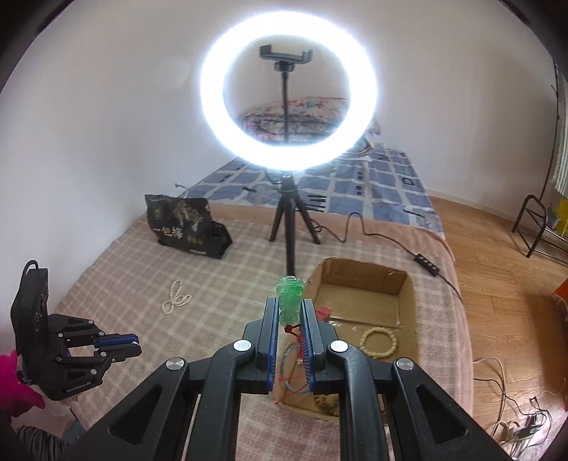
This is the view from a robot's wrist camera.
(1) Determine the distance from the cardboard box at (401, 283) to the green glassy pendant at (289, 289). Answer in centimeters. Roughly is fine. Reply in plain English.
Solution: I'd say 31 centimeters.
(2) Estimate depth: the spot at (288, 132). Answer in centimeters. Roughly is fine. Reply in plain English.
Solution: Approximately 31 centimeters.
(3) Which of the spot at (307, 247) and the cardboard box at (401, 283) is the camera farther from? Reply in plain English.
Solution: The spot at (307, 247) is further.
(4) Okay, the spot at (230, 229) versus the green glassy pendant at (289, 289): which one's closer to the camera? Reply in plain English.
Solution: The green glassy pendant at (289, 289), by the look of it.
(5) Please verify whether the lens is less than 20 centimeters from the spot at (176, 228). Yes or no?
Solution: no
